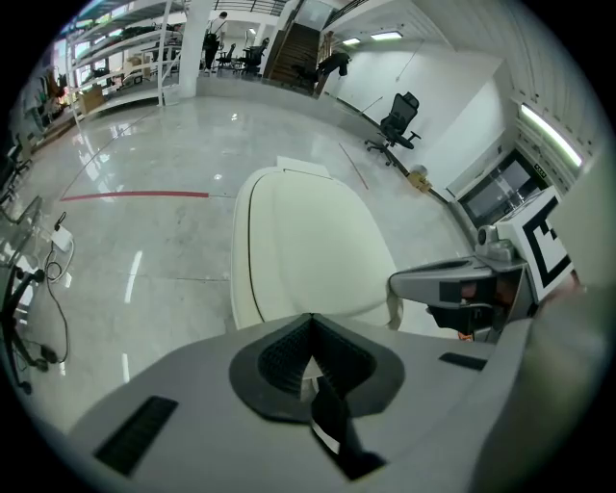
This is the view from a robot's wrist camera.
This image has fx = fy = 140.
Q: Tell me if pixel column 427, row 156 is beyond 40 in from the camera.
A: Yep
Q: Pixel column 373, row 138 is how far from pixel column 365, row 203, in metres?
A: 2.364 m
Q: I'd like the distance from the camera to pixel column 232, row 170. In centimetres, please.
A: 71.1 cm
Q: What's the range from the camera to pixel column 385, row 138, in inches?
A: 72.3 in
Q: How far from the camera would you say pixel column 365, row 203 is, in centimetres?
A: 103.3 cm
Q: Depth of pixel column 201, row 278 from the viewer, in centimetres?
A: 42.8 cm
